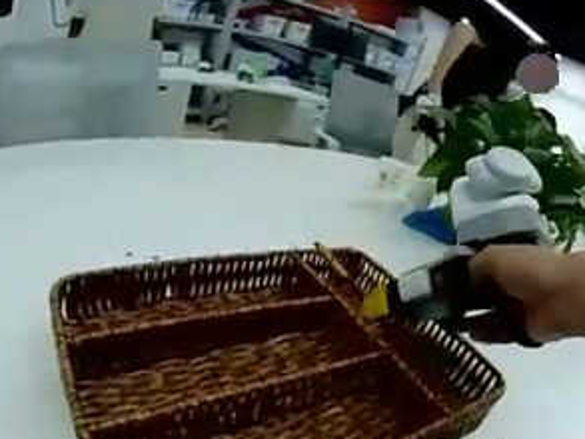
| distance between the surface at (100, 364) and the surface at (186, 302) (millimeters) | 128 |
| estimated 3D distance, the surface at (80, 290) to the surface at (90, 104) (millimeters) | 773 |
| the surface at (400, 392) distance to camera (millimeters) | 325 |
